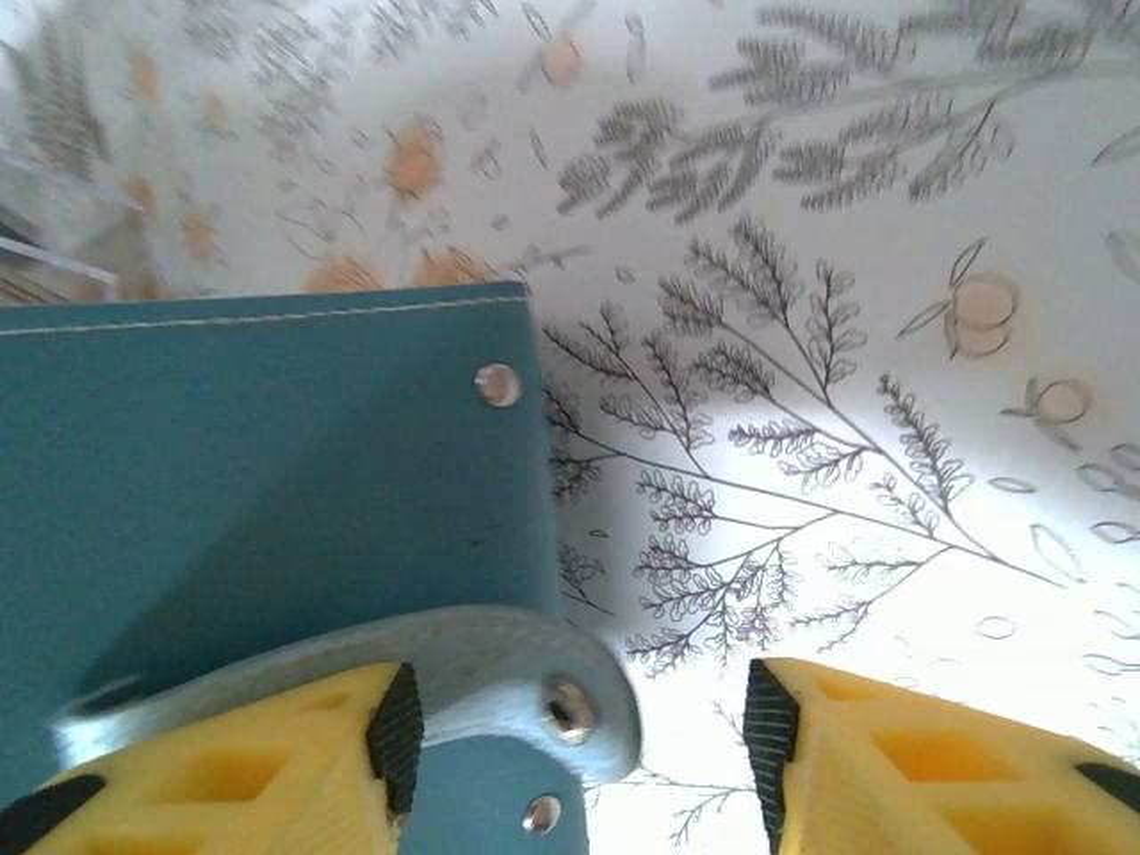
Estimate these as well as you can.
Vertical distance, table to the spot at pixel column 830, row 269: 0.0 inches.
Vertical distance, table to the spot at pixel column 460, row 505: 2.3 inches.
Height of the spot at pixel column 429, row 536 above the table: 2.5 inches.
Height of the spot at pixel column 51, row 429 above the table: 4.0 inches.
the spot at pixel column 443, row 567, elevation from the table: 2.4 inches.
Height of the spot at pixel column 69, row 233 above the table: 1.0 inches.
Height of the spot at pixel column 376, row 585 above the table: 2.8 inches.
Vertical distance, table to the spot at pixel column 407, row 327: 2.4 inches.
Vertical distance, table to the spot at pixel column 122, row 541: 3.9 inches.
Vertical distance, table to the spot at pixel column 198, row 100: 0.0 inches.
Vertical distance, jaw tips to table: 2.5 inches.
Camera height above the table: 5.4 inches.
